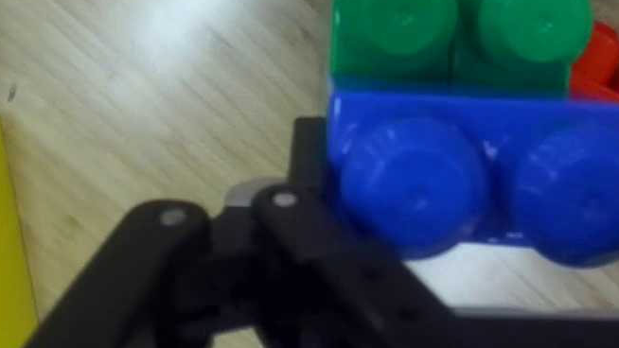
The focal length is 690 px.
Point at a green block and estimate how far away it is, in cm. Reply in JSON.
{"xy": [524, 3], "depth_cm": 15.9}
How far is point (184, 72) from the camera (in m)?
0.275
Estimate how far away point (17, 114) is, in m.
0.276
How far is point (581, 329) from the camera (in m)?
0.094
